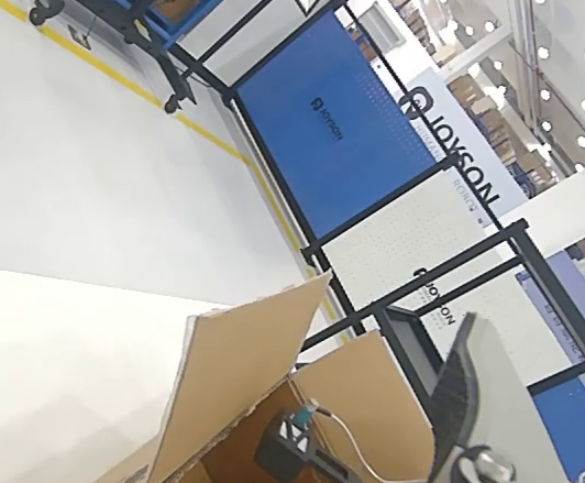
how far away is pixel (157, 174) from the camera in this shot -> approx. 2521 millimeters
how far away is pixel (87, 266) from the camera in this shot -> approx. 1695 millimeters
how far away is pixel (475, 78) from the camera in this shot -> approx. 6333 millimeters
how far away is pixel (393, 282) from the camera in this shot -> approx. 3414 millimeters
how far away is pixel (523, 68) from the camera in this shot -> approx. 6341 millimeters
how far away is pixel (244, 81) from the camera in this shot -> approx. 4142 millimeters
